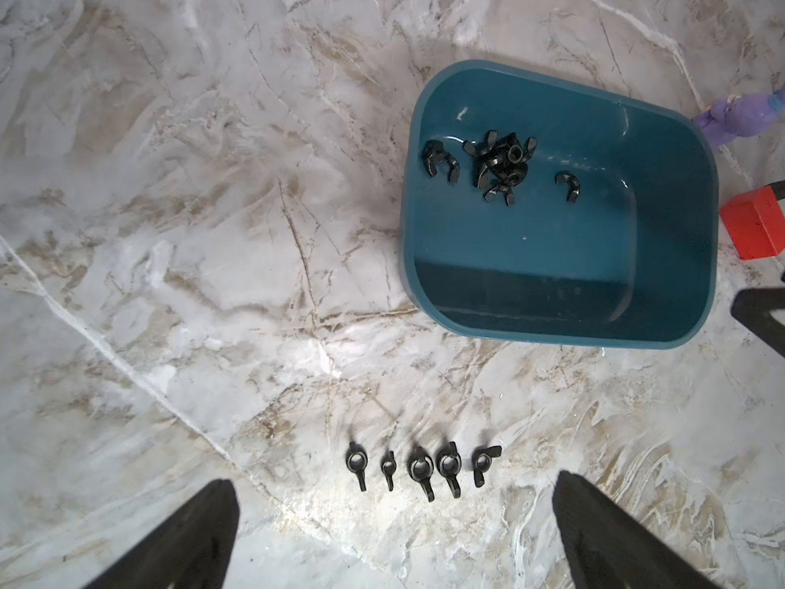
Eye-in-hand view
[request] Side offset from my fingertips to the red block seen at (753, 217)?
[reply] Right: 34 cm
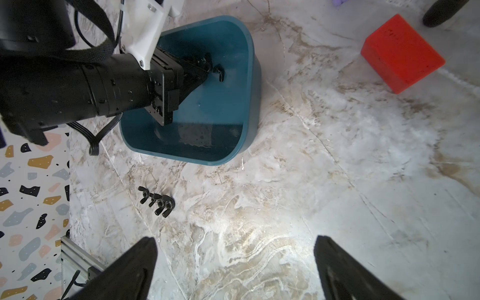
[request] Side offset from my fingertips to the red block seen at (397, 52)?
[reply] Right: 14 cm
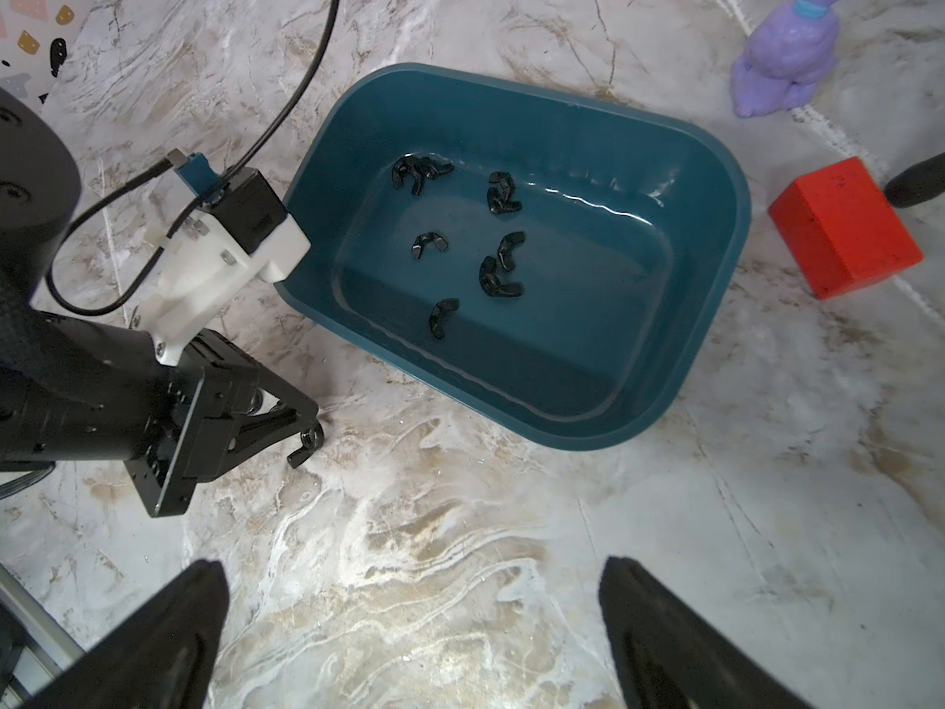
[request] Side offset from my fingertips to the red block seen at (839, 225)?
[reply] Right: 21 cm
